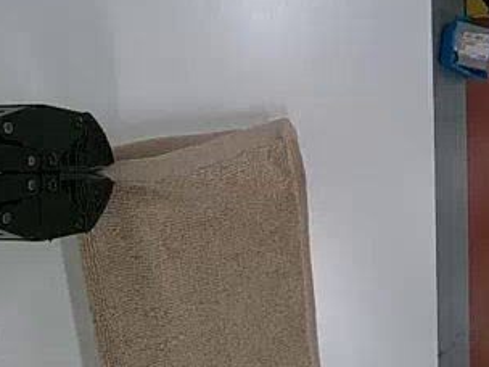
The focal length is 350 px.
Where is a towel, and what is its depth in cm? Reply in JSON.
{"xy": [211, 263], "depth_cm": 25.0}
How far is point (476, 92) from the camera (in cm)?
185.9
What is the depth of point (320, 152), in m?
0.293
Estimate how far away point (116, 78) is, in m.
0.215
